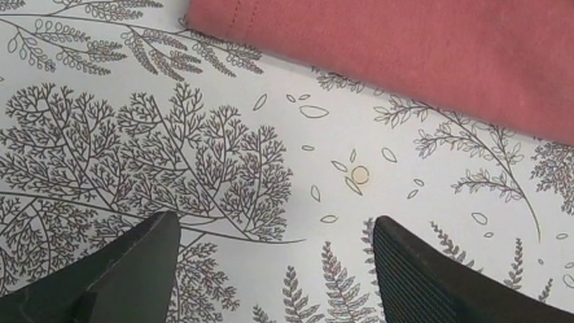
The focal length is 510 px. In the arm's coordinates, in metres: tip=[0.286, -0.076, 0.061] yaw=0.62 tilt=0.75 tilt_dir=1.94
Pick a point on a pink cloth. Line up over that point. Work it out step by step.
Pink cloth: pixel (555, 30)
Spot straight below the gripper: (245, 194)
Offset right in the image ≈ 0.126 m
Offset up in the image ≈ 0.064 m
Image right, in the arm's axes = (cos(yaw), sin(yaw)) = (cos(0.62), sin(0.62)) = (0.814, 0.581)
Image up, in the arm's axes = (-sin(yaw), cos(yaw)) = (-0.581, 0.814)
Move = offset right × image right + offset up × image up = 0.126 × (0.814, 0.581) + 0.064 × (-0.581, 0.814) = (0.065, 0.125) m
Goal = tip + move = (0.286, -0.076) + (0.065, 0.125) = (0.351, 0.049) m
Length of the move = √(0.065² + 0.125²) = 0.141 m
Lined up to begin with (within 0.02 m)? 0.141 ≥ 0.02, so no
